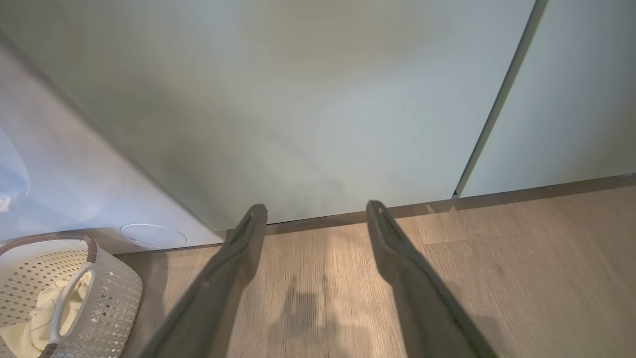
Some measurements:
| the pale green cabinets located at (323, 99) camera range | 23 cm |
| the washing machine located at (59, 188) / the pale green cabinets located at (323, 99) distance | 38 cm |
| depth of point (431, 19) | 18 cm |
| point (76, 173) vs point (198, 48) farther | Point (76, 173) |
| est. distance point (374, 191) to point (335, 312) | 21 cm |
